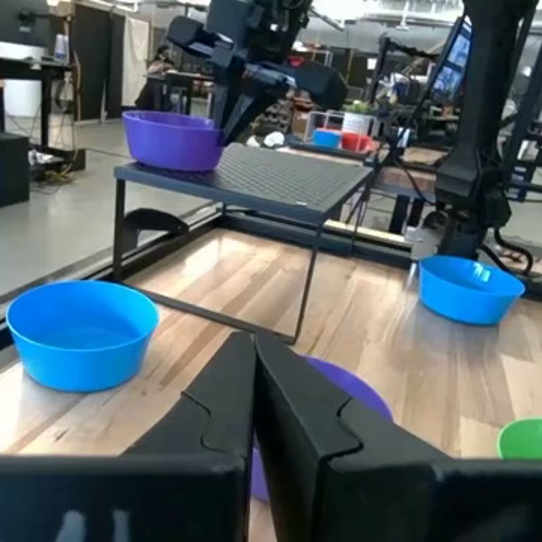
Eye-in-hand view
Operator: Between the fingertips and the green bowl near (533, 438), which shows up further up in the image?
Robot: The fingertips
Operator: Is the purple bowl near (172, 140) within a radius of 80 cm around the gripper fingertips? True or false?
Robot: True
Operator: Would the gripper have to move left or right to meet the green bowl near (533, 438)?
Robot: Right
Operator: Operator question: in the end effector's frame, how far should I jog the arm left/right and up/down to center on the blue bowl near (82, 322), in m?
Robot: Left by 0.127 m, then down by 0.129 m
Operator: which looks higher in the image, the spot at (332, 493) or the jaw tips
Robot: The jaw tips
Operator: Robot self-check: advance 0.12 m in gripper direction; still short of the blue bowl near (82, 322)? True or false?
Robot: True
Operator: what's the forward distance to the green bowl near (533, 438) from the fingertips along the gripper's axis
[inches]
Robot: 6.5 in
